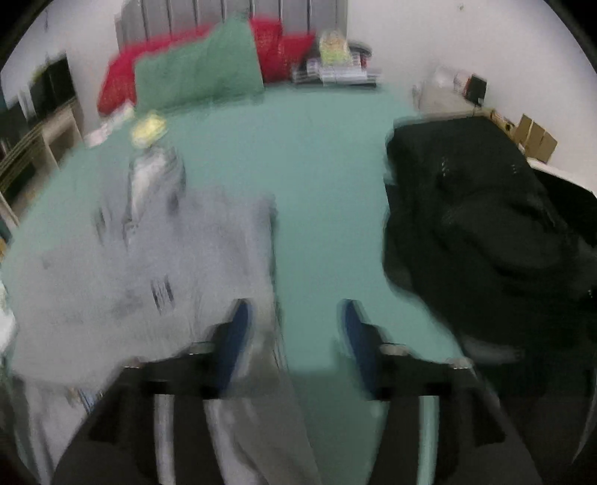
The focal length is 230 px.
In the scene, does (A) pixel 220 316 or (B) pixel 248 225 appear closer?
(A) pixel 220 316

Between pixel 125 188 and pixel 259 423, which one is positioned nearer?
pixel 259 423

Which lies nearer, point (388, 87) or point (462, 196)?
point (462, 196)

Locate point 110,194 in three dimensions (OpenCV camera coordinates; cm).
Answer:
(-39.7, -11.4, 35.5)

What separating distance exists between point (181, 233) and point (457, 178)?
357 millimetres

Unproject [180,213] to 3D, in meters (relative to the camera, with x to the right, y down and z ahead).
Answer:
(-0.167, -0.049, 0.294)

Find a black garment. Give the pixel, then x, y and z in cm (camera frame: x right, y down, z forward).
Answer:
(485,243), at (18.6, -0.5, 17.1)

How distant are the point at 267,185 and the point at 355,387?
0.294m

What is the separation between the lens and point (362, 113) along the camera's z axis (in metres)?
0.539

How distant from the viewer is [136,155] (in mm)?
448

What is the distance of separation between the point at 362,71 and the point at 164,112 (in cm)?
79.0

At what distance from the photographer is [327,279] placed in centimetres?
23.9

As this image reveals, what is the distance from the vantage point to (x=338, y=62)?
70.2 centimetres

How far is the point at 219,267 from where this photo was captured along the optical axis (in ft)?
0.780

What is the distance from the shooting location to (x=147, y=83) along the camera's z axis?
0.605 meters

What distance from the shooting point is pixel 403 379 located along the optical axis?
63mm

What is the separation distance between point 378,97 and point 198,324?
859 millimetres

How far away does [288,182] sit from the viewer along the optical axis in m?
0.345
